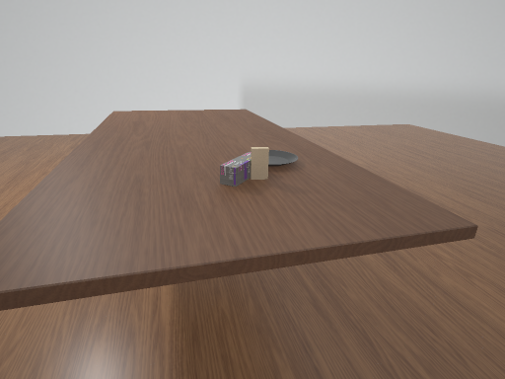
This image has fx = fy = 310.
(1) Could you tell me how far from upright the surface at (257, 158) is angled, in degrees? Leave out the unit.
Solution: 0
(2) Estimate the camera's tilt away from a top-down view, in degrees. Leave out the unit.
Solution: 69
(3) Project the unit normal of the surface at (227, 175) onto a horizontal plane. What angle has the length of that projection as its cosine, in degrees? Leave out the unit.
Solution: 0
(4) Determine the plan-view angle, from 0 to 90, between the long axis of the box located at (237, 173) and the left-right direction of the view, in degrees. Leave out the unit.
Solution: 63
